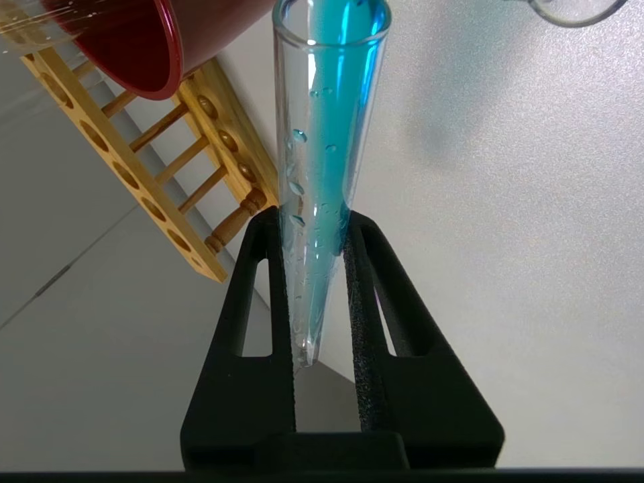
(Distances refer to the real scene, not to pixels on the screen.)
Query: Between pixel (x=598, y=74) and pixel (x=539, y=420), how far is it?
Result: 11.6 inches
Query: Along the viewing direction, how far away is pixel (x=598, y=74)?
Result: 5.6 inches
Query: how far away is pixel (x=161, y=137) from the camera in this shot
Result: 16.8 inches
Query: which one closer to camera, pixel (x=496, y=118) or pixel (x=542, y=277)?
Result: Pixel (x=496, y=118)
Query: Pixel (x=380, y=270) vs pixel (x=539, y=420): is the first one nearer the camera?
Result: Yes
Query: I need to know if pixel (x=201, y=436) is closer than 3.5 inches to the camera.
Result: Yes
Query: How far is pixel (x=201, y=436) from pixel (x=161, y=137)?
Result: 16.2 inches
